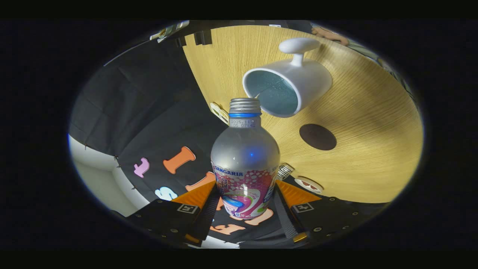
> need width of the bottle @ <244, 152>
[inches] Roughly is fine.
2 in.
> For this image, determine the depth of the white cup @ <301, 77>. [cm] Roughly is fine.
8 cm.
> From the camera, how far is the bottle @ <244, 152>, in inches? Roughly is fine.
4 in.
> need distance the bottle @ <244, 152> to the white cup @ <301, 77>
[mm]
82 mm.
